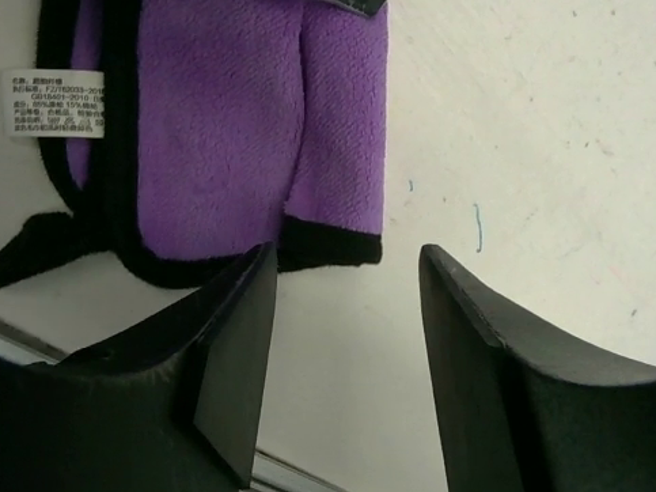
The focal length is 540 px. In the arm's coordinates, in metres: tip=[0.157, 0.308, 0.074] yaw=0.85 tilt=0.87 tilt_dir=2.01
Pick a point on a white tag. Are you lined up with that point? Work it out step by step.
White tag: pixel (46, 102)
Where the gripper would land if lowered straight down: (298, 234)
Error right in the image ≈ -0.076 m
Error up in the image ≈ 0.044 m
Image right, in the arm's axes = (cos(yaw), sin(yaw)) = (cos(0.85), sin(0.85)) = (0.660, 0.751)
Image up, in the arm's axes = (-sin(yaw), cos(yaw)) = (-0.751, 0.660)
Move = error right × image right + error up × image up = -0.076 × (0.660, 0.751) + 0.044 × (-0.751, 0.660) = (-0.083, -0.028) m
Target = tip + move = (0.157, 0.308) + (-0.083, -0.028) = (0.074, 0.280) m
Length of the move = √((-0.083)² + (-0.028)²) = 0.088 m
Lined up (within 0.02 m)? 0.088 ≥ 0.02, so no
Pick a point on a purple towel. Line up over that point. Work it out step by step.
Purple towel: pixel (246, 140)
Where the gripper would land if lowered straight down: (298, 234)
Error right in the image ≈ -0.016 m
Error up in the image ≈ 0.032 m
Image right, in the arm's axes = (cos(yaw), sin(yaw)) = (cos(0.85), sin(0.85)) = (0.660, 0.751)
Image up, in the arm's axes = (-sin(yaw), cos(yaw)) = (-0.751, 0.660)
Move = error right × image right + error up × image up = -0.016 × (0.660, 0.751) + 0.032 × (-0.751, 0.660) = (-0.035, 0.009) m
Target = tip + move = (0.157, 0.308) + (-0.035, 0.009) = (0.122, 0.317) m
Length of the move = √((-0.035)² + 0.009²) = 0.036 m
Already lined up (within 0.02 m)? 0.036 ≥ 0.02, so no
